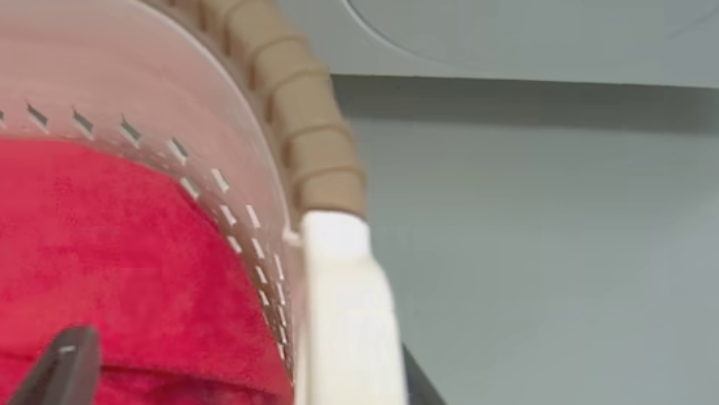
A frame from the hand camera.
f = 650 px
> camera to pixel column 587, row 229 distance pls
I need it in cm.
About 22.7 cm.
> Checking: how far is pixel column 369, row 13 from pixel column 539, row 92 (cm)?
About 7.2 cm.
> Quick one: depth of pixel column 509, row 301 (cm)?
About 21.7 cm.
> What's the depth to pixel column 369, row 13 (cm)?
About 21.8 cm.
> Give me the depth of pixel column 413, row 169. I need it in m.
About 0.242 m.
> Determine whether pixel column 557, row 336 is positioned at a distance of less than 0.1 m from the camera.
No.
